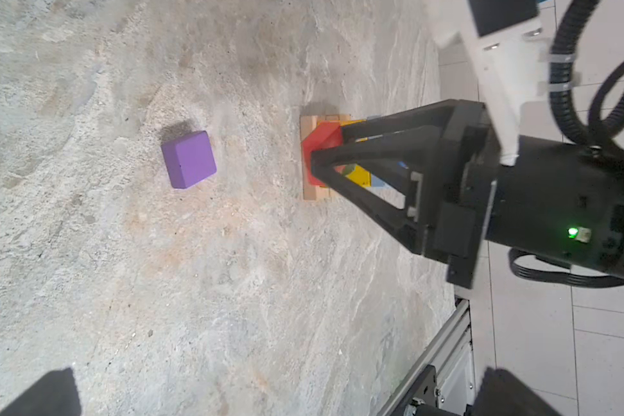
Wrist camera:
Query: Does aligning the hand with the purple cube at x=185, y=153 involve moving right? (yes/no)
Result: No
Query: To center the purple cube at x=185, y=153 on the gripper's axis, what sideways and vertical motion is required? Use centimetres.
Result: Left: 5.8 cm, down: 4.5 cm
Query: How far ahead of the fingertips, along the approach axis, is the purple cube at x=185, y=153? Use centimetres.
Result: 19.2 cm
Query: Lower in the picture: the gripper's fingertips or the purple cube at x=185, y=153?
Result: The gripper's fingertips
